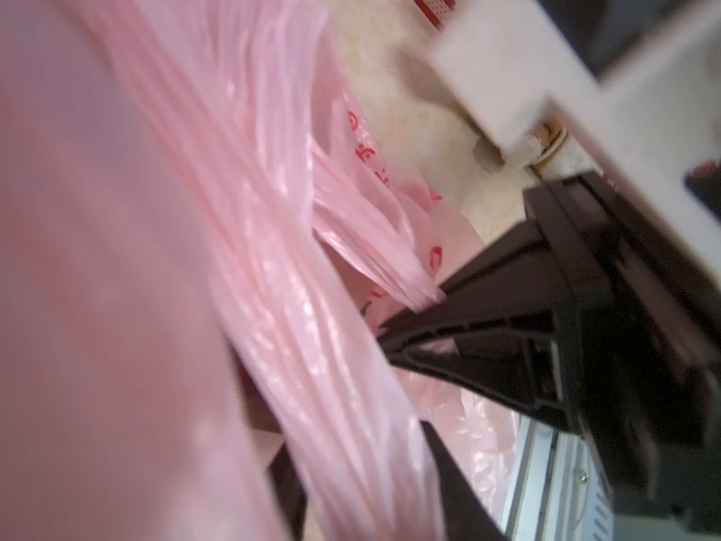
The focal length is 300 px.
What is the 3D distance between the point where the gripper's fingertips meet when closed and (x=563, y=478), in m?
0.280

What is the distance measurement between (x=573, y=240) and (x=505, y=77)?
0.187ft

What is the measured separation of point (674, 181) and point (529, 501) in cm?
27.2

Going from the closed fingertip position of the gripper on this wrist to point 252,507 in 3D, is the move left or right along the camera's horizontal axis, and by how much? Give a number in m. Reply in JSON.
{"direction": "left", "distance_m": 0.021}

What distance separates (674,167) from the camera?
0.064m

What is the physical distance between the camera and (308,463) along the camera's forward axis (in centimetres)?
7.6

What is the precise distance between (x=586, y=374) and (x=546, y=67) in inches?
3.32

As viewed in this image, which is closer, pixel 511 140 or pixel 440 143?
pixel 511 140

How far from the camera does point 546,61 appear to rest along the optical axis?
0.201 ft

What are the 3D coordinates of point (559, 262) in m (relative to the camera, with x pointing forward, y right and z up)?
(0.093, 0.061, 0.002)

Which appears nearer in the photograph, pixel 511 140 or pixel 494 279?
pixel 511 140

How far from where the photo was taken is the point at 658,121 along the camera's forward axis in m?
0.062

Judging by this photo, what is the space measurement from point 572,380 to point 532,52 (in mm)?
90

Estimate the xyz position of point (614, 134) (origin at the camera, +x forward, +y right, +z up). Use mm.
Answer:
(63, 53, 26)

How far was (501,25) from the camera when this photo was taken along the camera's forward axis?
6.0 cm

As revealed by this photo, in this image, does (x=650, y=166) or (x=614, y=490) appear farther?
(x=614, y=490)

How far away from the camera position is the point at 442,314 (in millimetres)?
115

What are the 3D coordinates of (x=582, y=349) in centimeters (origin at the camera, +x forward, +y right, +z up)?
(9.2, 6.7, -2.2)

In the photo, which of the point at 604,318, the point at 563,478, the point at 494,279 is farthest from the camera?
the point at 563,478

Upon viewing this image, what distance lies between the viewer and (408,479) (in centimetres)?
7.6

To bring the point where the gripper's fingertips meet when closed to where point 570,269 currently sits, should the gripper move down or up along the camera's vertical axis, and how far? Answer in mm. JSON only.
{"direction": "up", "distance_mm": 50}

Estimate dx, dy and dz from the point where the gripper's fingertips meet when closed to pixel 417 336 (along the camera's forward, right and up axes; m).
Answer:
(0.031, 0.025, 0.024)

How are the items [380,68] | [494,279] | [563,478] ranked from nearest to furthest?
[494,279] → [563,478] → [380,68]

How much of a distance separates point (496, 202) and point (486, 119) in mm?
342

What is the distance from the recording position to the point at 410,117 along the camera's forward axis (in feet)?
1.158

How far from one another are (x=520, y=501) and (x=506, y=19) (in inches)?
11.78

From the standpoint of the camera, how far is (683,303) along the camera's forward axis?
0.246 feet
